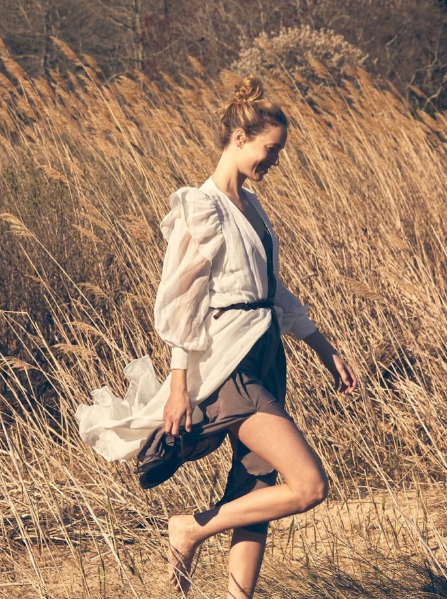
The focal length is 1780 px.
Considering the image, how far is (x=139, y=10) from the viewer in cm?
4549

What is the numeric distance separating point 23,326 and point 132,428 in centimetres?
412

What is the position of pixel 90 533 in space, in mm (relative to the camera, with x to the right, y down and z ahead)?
(-450, 793, 6029)

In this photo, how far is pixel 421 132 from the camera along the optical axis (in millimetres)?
12770

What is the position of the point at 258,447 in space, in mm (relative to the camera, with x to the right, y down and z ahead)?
(90, 377, 4541)

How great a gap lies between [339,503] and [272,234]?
2.41 m

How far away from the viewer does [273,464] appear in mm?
4486

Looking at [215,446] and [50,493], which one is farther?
[50,493]

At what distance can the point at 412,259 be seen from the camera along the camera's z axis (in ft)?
28.8

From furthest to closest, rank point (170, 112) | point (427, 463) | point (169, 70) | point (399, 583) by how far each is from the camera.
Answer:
point (169, 70) → point (170, 112) → point (427, 463) → point (399, 583)

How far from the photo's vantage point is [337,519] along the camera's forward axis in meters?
6.82

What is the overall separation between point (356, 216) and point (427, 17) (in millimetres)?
24462

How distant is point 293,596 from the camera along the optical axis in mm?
5190

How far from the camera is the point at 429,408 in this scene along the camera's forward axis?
7.23 meters

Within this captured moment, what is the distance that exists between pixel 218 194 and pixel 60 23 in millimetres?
41056

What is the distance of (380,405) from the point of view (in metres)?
7.76

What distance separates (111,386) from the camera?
7825 millimetres

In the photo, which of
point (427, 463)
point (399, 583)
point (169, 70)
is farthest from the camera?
point (169, 70)

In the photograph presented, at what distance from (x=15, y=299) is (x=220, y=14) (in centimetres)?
3027

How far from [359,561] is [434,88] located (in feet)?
91.4

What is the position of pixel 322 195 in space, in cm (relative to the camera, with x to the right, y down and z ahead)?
(55, -58, 997)

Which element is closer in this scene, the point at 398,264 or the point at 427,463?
the point at 427,463

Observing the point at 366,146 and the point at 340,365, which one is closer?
the point at 340,365
